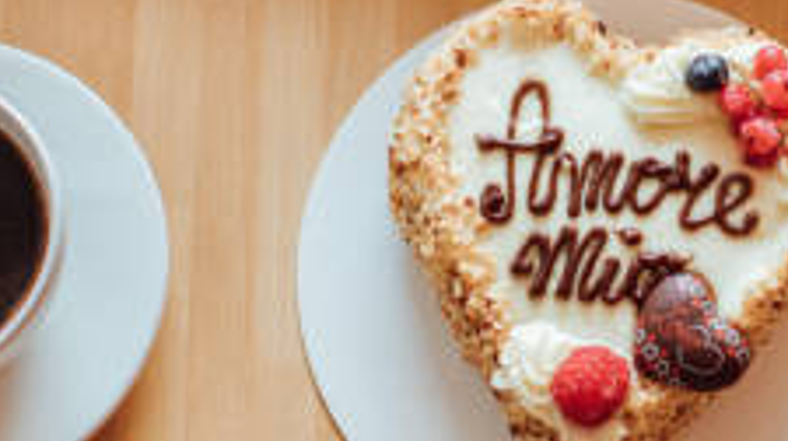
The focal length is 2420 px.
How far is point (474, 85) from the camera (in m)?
0.743
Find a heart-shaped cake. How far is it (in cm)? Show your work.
Position in the image: (618, 215)
Endpoints: (478, 369), (775, 43)
Apparent size = √((775 - 478)² + (369 - 43)²) = 441 px
Actual size ≈ 13.3 cm
Depth = focal length × actual size / apparent size = 2420 × 13.3 / 441 = 73.0 cm
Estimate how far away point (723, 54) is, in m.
0.740
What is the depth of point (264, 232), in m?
0.774
